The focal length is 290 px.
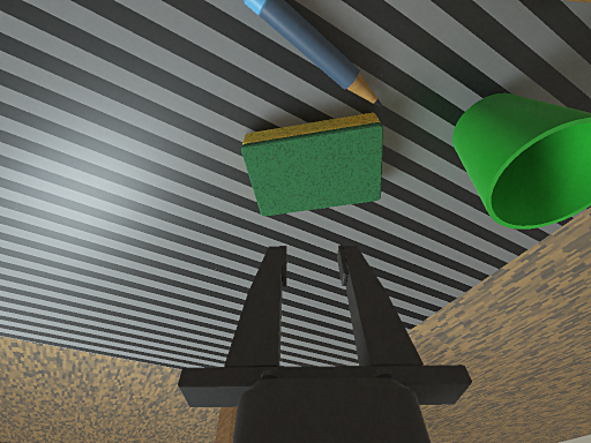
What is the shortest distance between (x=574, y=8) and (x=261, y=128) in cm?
21.7

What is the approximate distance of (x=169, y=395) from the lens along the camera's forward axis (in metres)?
2.238

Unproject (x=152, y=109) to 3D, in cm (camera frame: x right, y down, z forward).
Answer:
(-10.7, -8.5, 22.0)

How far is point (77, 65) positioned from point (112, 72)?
0.073 ft

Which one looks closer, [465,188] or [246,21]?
[246,21]

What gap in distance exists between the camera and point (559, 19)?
7.39 inches

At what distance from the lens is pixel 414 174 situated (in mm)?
261

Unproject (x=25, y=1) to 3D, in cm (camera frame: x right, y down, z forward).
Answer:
(-16.4, -13.4, 17.8)

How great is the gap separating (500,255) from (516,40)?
22.7 centimetres

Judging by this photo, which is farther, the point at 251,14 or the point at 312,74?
the point at 312,74

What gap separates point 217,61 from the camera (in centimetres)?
20.0

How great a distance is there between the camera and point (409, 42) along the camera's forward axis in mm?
195

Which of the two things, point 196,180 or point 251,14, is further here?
point 196,180

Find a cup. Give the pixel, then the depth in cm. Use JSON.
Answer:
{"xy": [538, 171], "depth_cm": 21.6}

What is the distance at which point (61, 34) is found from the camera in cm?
18.9

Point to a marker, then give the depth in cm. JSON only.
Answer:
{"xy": [313, 45], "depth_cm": 18.2}

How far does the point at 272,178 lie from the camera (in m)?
0.232

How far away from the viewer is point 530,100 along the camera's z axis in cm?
19.0

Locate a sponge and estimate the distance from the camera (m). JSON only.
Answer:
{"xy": [315, 164], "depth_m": 0.224}

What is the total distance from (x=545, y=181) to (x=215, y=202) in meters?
0.265
